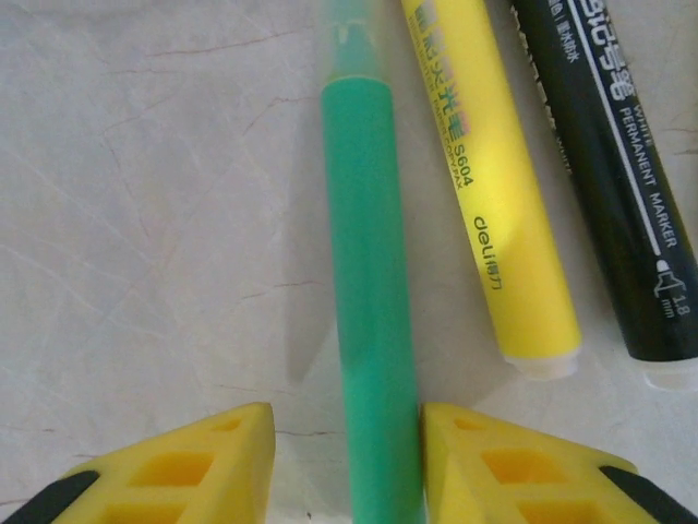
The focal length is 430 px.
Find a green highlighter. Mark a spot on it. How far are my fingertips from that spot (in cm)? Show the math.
Where the fingertips would meet: at (346, 425), depth ≈ 9.3 cm
Green highlighter: at (371, 273), depth ≈ 8.2 cm
Ahead = object depth − fingertip depth = 8.2 − 9.3 = -1.1 cm
Right of the fingertips ≈ 0.5 cm
Down from the fingertips ≈ -3.3 cm
Straight-line distance = √(ahead² + right² + down²) = √((-1.1)² + 0.5² + (-3.3)²) = 3.5 cm
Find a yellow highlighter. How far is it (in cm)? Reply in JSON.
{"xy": [491, 218], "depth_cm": 8.1}
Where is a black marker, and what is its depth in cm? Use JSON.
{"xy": [611, 164], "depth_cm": 7.7}
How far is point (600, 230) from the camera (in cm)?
8.0
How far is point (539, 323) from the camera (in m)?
0.080
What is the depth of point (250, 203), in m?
0.098
